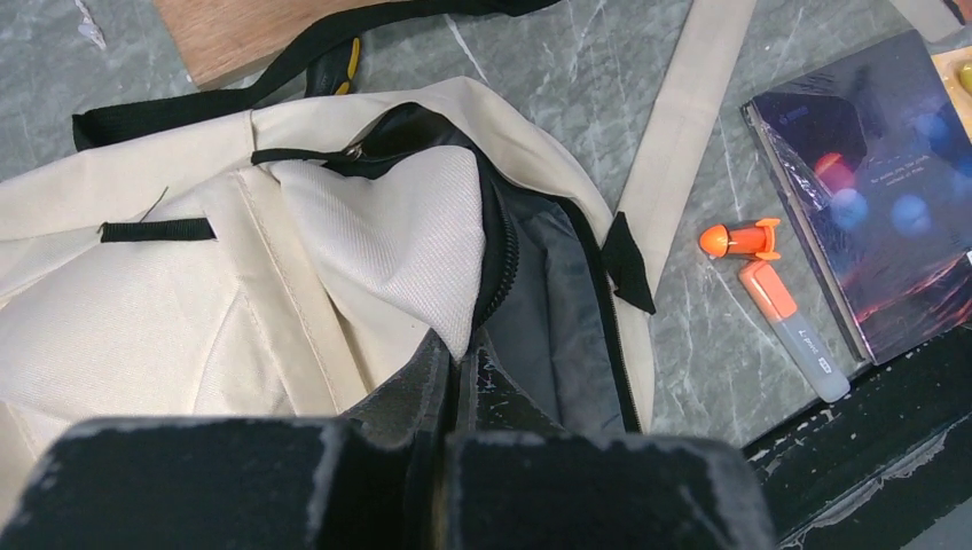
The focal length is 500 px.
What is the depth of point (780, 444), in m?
0.37
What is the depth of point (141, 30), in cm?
34.6
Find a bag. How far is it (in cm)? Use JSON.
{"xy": [244, 252], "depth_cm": 23.0}
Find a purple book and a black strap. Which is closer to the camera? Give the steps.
Purple book: at (859, 131), depth ≈ 36.8 cm
Black strap: at (109, 125), depth ≈ 31.7 cm
Depths: 31.7 < 36.8
Answer: black strap
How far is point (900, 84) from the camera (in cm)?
37.4
